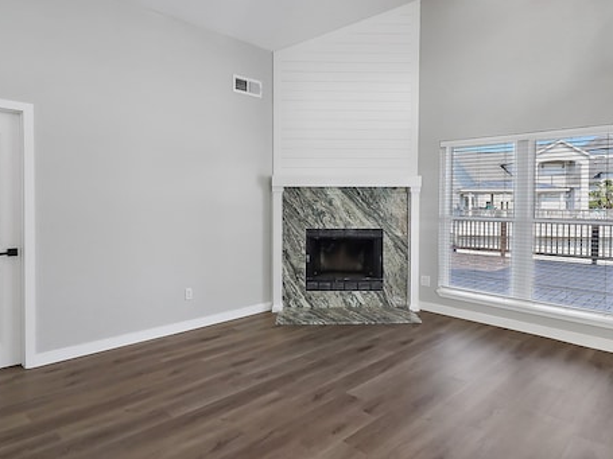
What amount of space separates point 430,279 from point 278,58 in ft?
11.2

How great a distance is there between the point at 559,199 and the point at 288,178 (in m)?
2.99

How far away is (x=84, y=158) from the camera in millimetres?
3708

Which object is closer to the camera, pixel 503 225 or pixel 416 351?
pixel 416 351

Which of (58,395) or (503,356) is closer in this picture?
(58,395)

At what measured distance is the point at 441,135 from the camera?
498 centimetres

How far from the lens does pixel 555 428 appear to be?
2.48 metres

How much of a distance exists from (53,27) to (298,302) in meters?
3.75

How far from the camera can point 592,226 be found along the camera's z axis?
13.1 feet

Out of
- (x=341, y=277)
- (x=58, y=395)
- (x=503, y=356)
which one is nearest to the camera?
(x=58, y=395)

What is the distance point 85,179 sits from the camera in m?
3.72

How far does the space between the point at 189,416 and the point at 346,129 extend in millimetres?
3754

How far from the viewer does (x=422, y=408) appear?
2734mm

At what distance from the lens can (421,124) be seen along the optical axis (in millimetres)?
5164

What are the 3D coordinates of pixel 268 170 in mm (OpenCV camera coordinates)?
(-479, -763, 5275)

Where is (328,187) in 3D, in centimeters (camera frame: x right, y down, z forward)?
(28, -53, 519)

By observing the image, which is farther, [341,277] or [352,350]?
[341,277]

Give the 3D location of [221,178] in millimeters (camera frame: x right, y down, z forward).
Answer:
(-981, -596, 4781)

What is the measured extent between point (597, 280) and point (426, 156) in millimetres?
2278

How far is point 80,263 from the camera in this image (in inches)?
146

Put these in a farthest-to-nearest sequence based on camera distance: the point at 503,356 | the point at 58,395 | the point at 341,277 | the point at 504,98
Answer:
the point at 341,277 → the point at 504,98 → the point at 503,356 → the point at 58,395

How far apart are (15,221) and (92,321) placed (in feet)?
3.52

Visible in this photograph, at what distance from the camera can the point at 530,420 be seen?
8.44 ft
